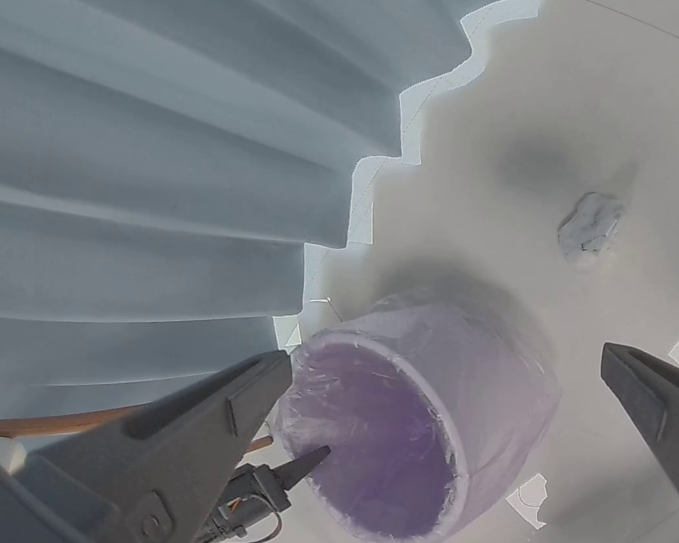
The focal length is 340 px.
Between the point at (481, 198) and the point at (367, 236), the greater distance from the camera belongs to the point at (367, 236).
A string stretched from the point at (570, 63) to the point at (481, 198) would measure 27.6 cm.
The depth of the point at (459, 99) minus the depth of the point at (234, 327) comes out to -27.2 cm.
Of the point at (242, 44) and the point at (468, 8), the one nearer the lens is the point at (242, 44).
